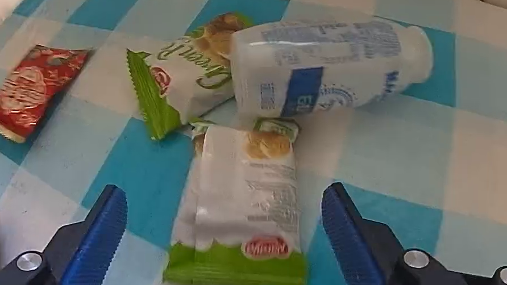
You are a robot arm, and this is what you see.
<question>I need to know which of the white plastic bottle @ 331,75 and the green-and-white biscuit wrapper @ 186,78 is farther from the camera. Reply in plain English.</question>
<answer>The green-and-white biscuit wrapper is more distant.</answer>
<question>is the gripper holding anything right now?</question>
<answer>no, its fingers are open and not holding anything.</answer>
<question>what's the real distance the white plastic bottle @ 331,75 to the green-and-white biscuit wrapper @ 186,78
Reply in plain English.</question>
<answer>That's roughly 0.073 m.</answer>
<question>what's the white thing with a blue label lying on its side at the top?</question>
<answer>a plastic bottle</answer>
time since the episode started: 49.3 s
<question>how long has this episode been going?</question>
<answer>it's been going for 49.3 s.</answer>
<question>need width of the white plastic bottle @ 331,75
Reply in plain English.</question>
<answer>It measures about 0.037 m.</answer>
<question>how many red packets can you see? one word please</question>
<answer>one</answer>
